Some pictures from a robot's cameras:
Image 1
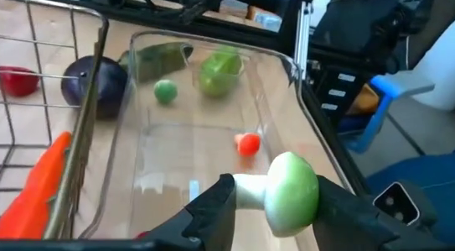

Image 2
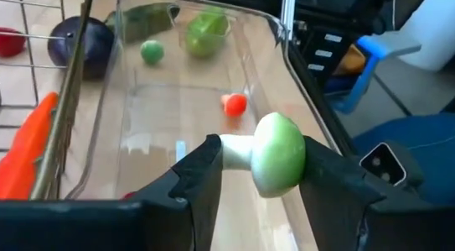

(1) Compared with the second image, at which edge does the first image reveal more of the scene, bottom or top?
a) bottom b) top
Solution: b
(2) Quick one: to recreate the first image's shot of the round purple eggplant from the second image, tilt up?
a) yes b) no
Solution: a
